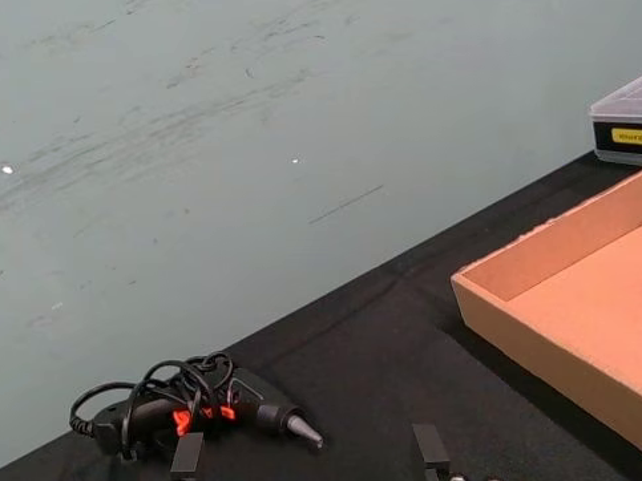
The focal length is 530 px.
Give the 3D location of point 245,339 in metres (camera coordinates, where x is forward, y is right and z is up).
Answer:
(0.436, -0.064, -0.083)

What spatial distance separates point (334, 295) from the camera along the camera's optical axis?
44.8cm

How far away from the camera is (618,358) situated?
29.1 cm

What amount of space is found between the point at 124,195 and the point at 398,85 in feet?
1.290

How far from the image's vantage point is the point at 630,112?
1.488ft

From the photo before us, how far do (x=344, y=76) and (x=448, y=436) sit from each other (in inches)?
20.51

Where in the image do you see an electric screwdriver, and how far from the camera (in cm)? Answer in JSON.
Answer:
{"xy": [247, 400], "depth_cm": 33.0}

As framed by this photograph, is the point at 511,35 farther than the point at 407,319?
Yes

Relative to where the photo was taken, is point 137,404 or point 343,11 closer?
point 137,404

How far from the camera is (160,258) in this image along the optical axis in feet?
2.228

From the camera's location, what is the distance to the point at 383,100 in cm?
72.4

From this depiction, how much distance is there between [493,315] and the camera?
0.312 m

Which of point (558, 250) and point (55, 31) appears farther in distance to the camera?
point (55, 31)

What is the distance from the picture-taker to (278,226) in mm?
725

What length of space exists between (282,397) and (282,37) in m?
0.478

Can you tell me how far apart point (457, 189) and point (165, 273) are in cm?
45.1

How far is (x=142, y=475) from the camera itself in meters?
0.332

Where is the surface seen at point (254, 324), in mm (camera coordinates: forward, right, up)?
(760, -98, -123)
